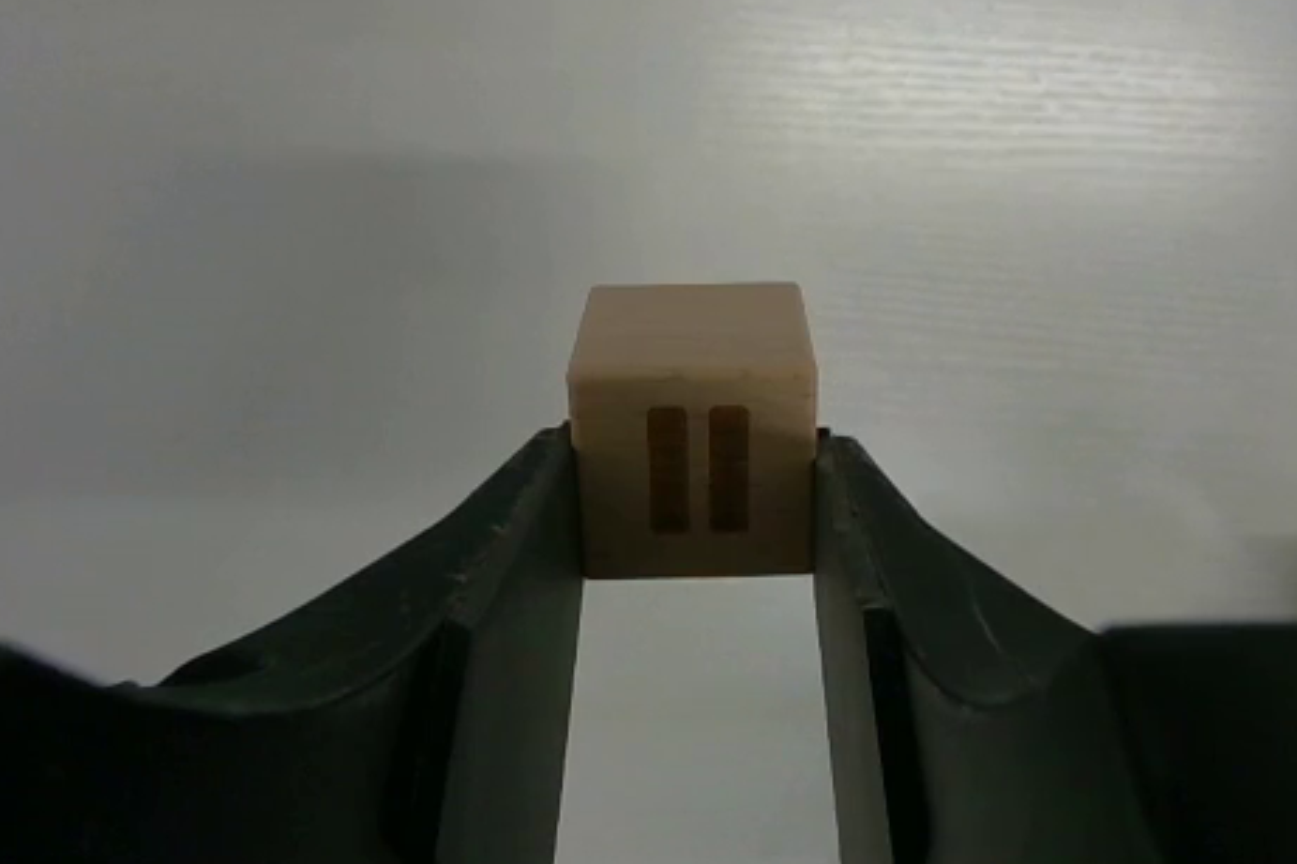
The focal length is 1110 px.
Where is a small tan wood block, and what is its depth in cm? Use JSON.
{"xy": [690, 378], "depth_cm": 13.3}
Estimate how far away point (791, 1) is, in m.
0.250
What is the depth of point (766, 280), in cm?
26.6
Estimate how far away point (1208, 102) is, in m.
0.268
